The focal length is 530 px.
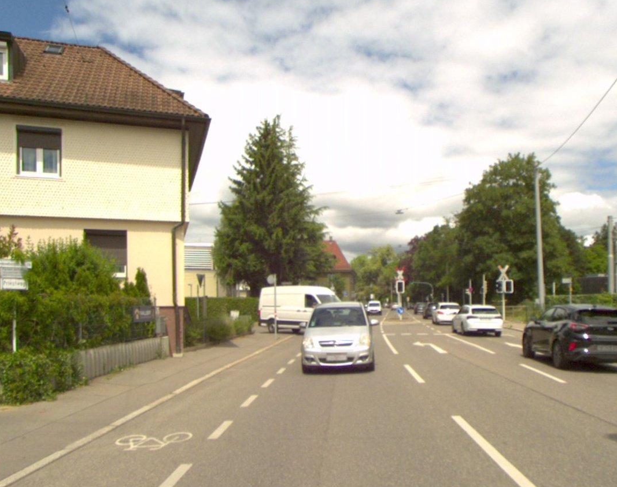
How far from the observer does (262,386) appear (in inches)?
426

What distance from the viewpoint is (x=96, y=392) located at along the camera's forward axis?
9819 mm

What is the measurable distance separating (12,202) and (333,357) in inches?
389

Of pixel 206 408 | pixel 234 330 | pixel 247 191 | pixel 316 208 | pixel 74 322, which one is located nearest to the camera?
pixel 206 408

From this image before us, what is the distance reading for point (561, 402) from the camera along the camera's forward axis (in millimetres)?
7881

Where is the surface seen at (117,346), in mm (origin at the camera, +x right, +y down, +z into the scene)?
(-4291, 2373, 11945)

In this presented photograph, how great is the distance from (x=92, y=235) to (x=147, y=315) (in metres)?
3.50

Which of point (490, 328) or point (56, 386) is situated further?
point (490, 328)

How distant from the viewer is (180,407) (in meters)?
8.83

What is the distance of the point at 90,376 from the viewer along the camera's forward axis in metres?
10.4

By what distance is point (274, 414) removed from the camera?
25.8 ft

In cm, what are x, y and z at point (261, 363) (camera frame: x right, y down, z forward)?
(-133, 352, 1511)

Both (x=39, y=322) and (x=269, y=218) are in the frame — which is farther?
(x=269, y=218)

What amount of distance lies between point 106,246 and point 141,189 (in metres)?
1.99

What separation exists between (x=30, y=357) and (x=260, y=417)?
157 inches

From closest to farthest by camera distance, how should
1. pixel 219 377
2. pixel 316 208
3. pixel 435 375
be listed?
pixel 435 375 < pixel 219 377 < pixel 316 208

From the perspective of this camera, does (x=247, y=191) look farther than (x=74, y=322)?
Yes

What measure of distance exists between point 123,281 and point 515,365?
11.1 metres

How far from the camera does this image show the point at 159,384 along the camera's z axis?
431 inches

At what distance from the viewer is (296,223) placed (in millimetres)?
41562

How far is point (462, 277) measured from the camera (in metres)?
61.1

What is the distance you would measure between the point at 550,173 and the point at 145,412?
5546 cm

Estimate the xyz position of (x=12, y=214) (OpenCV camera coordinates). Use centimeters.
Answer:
(-804, -71, 1502)
